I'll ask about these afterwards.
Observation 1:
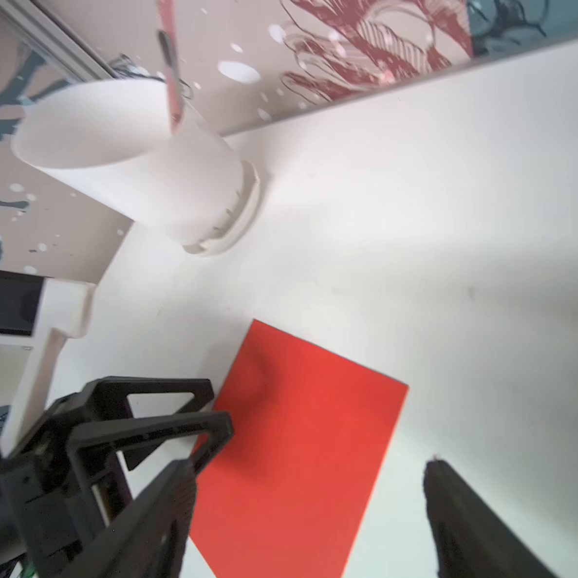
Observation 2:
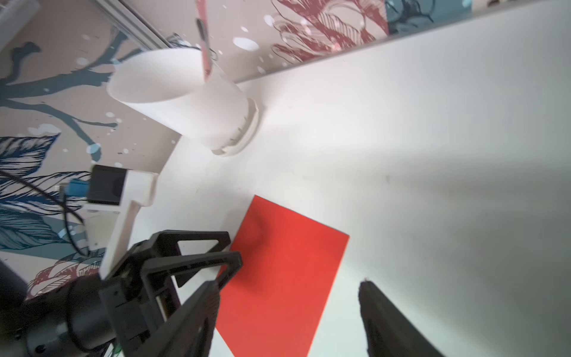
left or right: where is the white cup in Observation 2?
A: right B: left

B

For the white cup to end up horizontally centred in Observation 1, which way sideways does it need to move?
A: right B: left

A

